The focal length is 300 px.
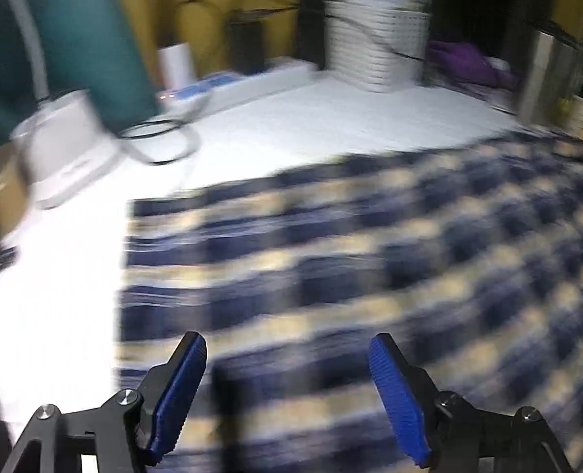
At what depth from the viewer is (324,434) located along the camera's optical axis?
0.107 m

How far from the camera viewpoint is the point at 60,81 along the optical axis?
0.694 feet

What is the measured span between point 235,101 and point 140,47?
129mm

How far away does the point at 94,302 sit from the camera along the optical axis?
6.21 inches

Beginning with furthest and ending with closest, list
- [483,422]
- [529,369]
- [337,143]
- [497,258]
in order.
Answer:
[337,143] → [497,258] → [529,369] → [483,422]

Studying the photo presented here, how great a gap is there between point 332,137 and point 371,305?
177 mm

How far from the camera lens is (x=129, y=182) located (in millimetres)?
236

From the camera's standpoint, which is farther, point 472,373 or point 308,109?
point 308,109

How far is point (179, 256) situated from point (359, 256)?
4.07 inches

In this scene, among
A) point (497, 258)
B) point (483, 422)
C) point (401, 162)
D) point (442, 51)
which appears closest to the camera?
point (483, 422)

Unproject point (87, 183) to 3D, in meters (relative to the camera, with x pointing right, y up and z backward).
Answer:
(-0.194, 0.055, -0.237)

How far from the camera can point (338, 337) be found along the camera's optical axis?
0.448 feet

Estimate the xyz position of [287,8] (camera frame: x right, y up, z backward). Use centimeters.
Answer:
(-0.4, 28.9, -29.8)

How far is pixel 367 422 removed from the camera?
10.9 cm

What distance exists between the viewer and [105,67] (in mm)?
226

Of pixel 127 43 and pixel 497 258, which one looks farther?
pixel 127 43

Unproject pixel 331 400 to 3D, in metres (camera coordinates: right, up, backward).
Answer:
(0.018, -0.071, -0.117)

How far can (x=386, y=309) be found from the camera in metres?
0.143

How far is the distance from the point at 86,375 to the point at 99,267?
7.6 cm

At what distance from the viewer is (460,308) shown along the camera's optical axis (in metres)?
0.138

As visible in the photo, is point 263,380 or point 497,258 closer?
point 263,380

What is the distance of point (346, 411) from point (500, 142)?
0.244 m

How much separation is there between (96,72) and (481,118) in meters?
0.450
